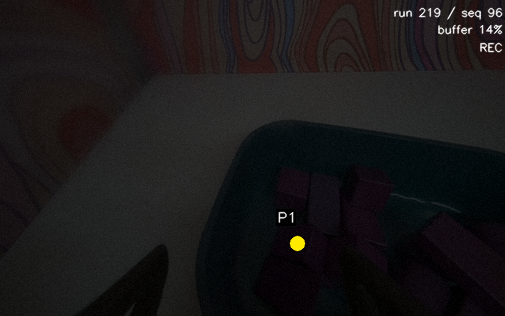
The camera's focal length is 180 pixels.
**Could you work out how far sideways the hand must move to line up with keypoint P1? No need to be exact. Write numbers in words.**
Right by four centimetres.

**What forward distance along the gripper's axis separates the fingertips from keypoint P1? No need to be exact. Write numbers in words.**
Four centimetres.

